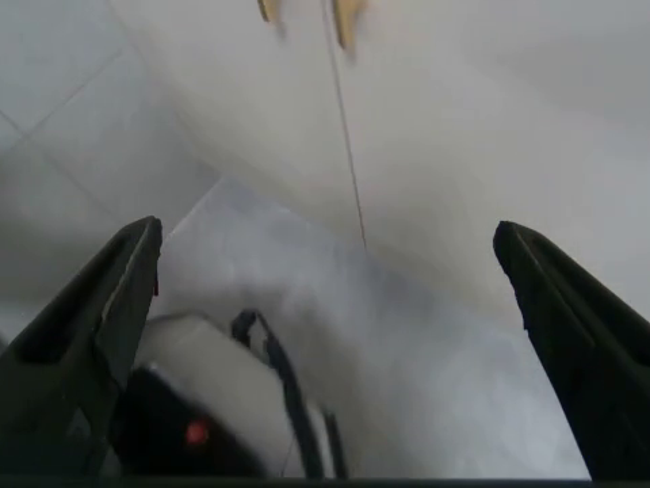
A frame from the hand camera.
Which is further off, point 592,57 or point 470,176?
A. point 592,57 B. point 470,176
-> B
Which is further off, point 535,44 or point 646,279?
A. point 646,279 B. point 535,44
-> A
Which is further off, point 244,279 or point 294,153?
A. point 244,279 B. point 294,153
-> A
